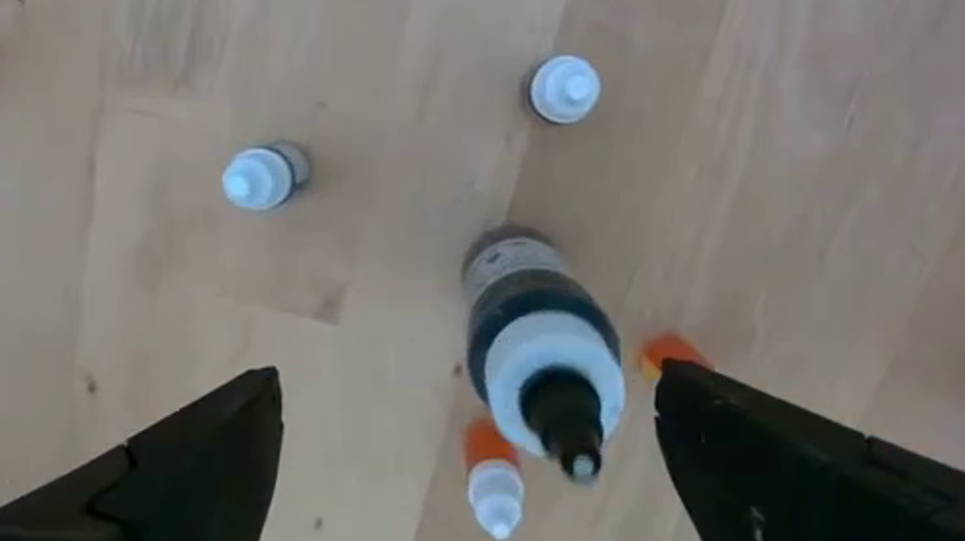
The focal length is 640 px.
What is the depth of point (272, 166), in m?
0.179
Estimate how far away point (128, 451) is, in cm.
7.3
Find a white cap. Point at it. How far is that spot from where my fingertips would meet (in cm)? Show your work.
Where the fingertips would meet: pixel (464, 379), depth ≈ 11.0 cm
White cap: pixel (564, 83), depth ≈ 16.1 cm
Ahead = object depth − fingertip depth = 16.1 − 11.0 = 5.1 cm
Right of the fingertips ≈ 3.0 cm
Down from the fingertips ≈ -6.6 cm
Straight-line distance = √(ahead² + right² + down²) = √(5.1² + 3.0² + (-6.6)²) = 8.9 cm
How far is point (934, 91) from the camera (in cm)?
19.0
